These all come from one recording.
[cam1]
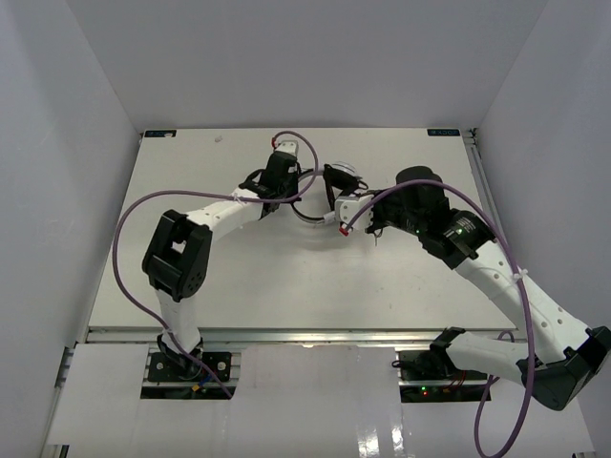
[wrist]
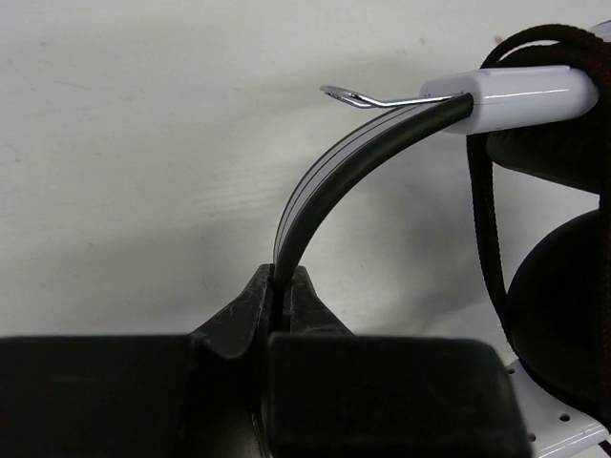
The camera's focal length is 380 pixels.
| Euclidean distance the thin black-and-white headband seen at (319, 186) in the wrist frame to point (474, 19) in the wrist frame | 21.0 cm |
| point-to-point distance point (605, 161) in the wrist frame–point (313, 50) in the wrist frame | 17.1 cm |
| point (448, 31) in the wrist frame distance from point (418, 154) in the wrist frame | 8.4 cm |
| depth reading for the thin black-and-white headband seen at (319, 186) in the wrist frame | 11.5 cm |
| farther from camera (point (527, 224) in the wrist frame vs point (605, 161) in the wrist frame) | Point (527, 224) in the wrist frame |
